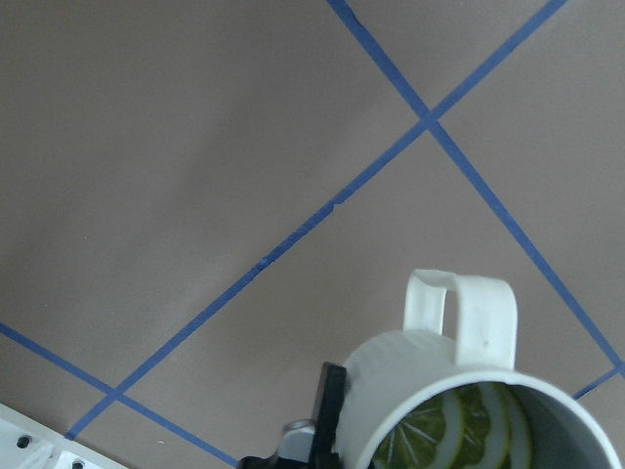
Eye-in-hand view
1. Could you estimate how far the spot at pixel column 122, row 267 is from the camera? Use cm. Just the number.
39.1
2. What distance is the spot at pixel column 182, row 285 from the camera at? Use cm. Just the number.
40.6
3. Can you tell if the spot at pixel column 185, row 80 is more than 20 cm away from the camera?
Yes.
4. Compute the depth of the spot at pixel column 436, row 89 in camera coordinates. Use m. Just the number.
0.357
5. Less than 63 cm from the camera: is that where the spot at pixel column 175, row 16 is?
Yes.
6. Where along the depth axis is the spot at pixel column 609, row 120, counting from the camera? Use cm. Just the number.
38.5
